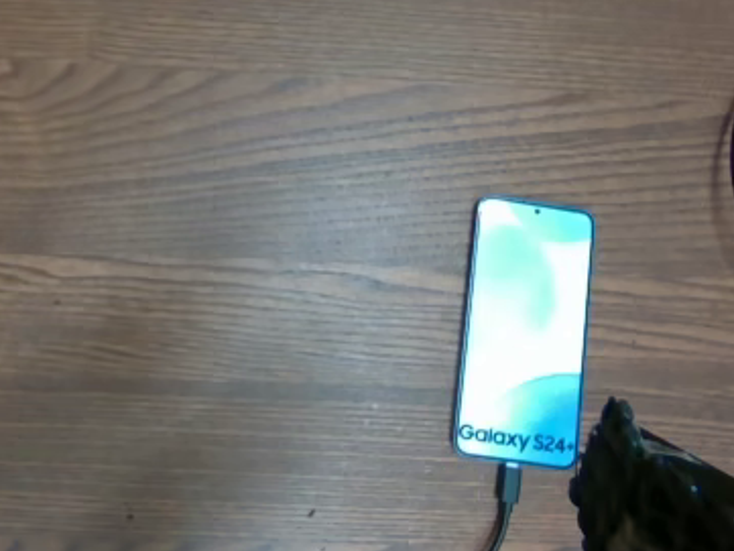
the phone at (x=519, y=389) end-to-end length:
6 inches.
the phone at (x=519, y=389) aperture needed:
3 inches.
